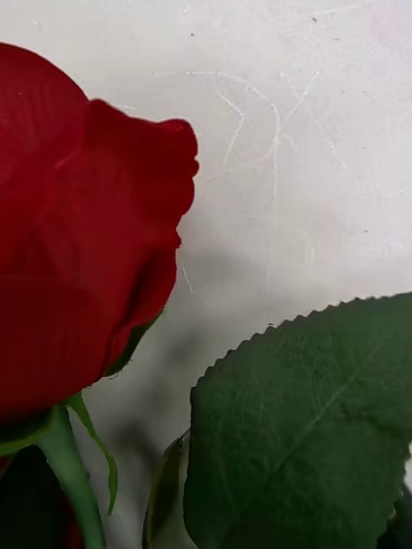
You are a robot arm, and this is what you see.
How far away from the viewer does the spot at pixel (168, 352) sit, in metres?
0.113 metres
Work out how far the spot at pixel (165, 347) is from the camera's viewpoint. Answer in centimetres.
11.2 centimetres
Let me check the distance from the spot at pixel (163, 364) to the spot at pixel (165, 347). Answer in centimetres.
0.5 centimetres
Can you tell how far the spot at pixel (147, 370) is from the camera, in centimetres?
11.3 centimetres
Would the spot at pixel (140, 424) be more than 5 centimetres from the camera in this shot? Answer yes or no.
Yes
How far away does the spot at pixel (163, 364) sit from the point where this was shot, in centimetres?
11.3 centimetres
